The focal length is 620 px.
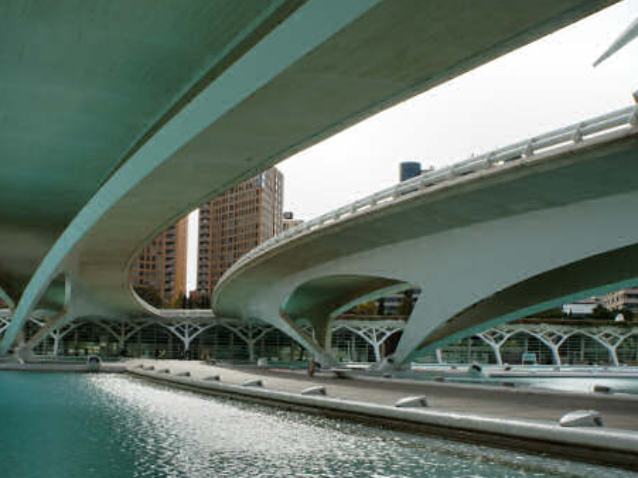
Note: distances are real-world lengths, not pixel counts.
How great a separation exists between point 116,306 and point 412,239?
26.7 m

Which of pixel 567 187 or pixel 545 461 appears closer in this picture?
pixel 545 461

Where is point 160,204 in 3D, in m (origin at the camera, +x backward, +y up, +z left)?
(-16.13, 0.90, 4.17)

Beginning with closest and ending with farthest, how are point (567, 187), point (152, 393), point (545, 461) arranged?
point (545, 461) < point (567, 187) < point (152, 393)

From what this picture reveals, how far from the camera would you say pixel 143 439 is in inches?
380

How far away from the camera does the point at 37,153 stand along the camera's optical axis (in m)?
16.5

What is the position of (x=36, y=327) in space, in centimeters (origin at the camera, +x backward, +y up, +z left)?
(-5786, -855, 2744)

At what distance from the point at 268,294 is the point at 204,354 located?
24.4 metres

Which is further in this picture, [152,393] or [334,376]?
[334,376]

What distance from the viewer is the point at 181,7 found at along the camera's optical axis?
940 centimetres

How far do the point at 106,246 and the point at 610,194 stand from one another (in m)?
16.1

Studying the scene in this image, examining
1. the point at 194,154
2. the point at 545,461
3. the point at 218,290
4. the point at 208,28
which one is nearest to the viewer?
the point at 545,461

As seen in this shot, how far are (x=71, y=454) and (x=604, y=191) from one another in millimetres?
12996

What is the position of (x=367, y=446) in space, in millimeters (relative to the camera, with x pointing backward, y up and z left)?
(-9526, -3214, -735)

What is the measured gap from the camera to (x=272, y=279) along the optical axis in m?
31.5

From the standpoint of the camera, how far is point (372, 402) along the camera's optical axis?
13.0 metres

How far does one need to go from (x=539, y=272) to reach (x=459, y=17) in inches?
429

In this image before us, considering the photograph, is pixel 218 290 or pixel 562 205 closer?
pixel 562 205

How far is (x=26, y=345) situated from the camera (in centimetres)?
3225

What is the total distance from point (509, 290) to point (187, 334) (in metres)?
35.7

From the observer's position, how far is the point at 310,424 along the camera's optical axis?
1193cm

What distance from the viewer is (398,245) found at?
2218 cm

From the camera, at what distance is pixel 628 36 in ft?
62.5
